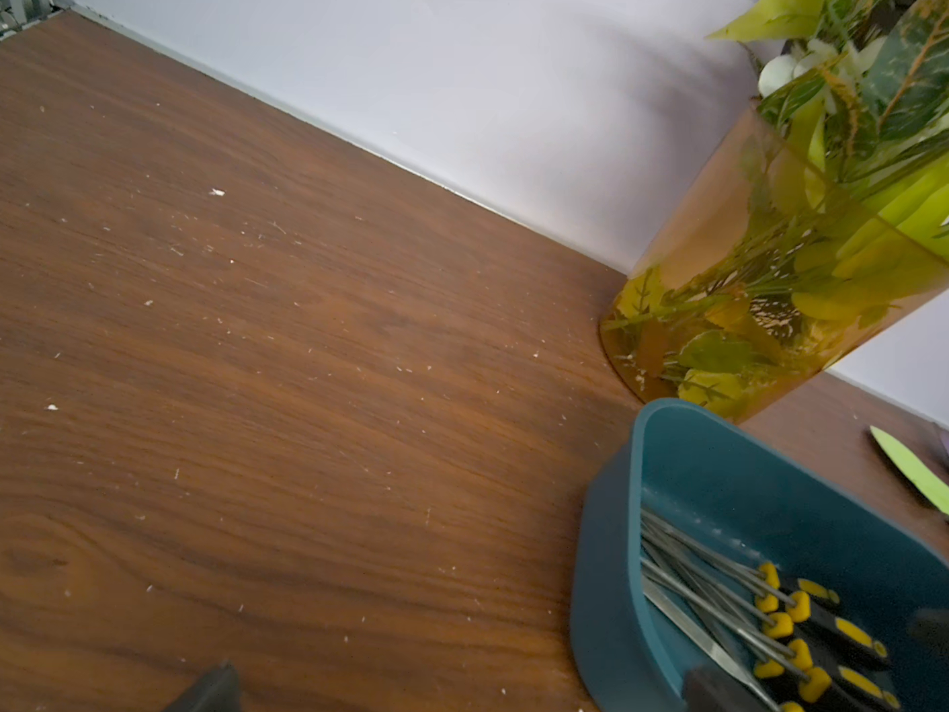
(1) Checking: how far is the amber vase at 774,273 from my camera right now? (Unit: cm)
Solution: Looks like 28.4cm.
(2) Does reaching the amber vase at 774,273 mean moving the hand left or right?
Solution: Looks like right.
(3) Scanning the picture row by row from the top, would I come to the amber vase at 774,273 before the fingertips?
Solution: Yes.
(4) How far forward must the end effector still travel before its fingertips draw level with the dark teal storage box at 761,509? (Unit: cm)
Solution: I'd say 16.8cm.
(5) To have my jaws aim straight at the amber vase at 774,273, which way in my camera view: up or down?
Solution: Needs to go up.
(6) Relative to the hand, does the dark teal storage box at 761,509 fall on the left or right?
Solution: Right, no doubt.
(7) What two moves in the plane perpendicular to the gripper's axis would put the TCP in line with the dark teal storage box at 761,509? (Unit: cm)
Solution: Move 19.3cm to the right and 8.9cm down.
